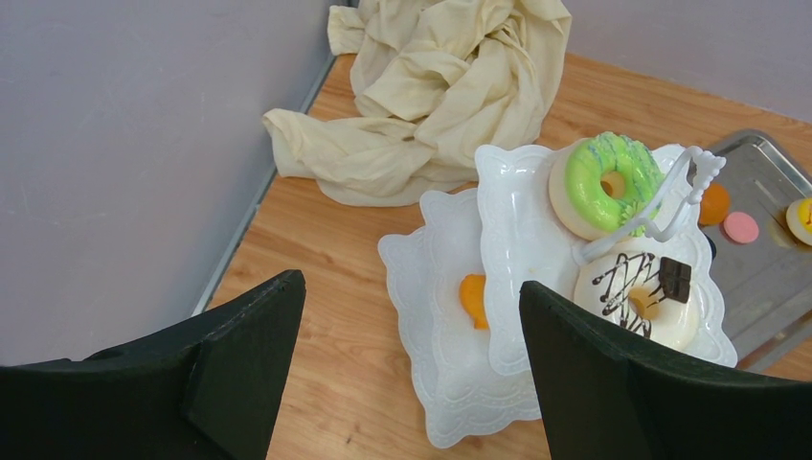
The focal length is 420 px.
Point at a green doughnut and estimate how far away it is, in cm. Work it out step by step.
Location: (610, 153)
Opposite edges: (582, 143), (638, 212)
Size in pixels = sqrt((638 - 582)^2 + (212 - 143)^2) = 89 px
Real size ≈ 5.3 cm
Distance from the camera = focal length * real size / size in pixels = 420 * 5.3 / 89 = 25.0 cm
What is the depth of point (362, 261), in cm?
51.9
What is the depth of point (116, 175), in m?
0.351
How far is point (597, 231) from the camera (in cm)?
24.5
